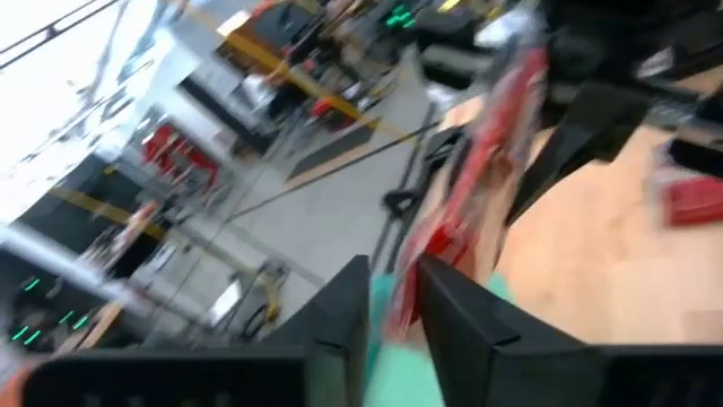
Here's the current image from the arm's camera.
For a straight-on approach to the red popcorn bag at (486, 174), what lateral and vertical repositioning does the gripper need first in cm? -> 3.0 centimetres right, 2.4 centimetres up.
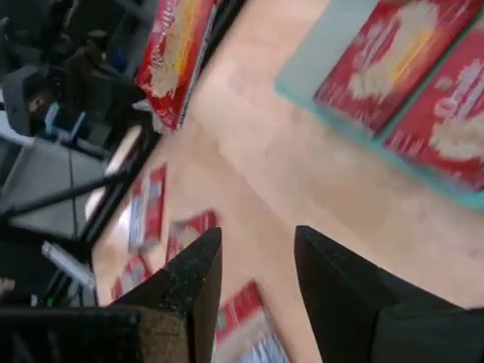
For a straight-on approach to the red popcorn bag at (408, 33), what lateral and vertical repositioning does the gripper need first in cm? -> 17.7 centimetres right, 8.4 centimetres up.
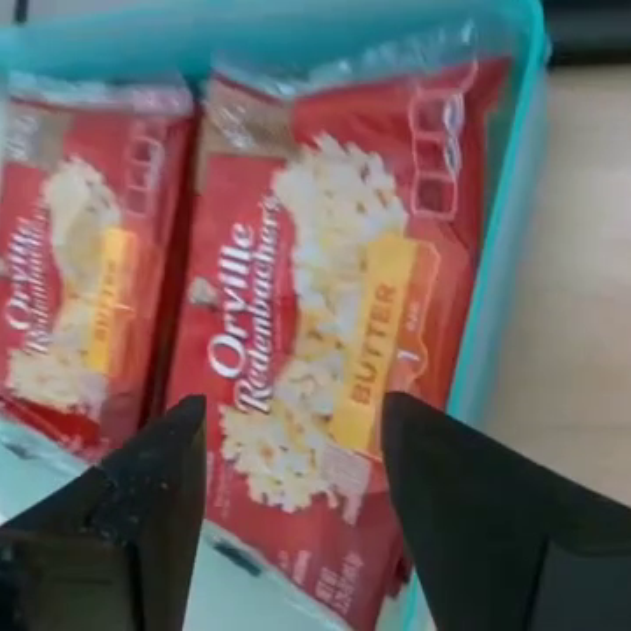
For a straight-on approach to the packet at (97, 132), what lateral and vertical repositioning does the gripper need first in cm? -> 6.9 centimetres left, 4.6 centimetres up.
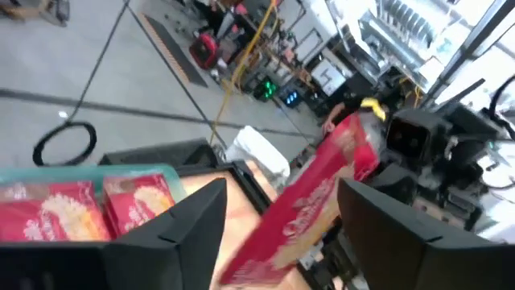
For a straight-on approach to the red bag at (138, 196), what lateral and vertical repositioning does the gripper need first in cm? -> 19.3 centimetres left, 14.7 centimetres down.
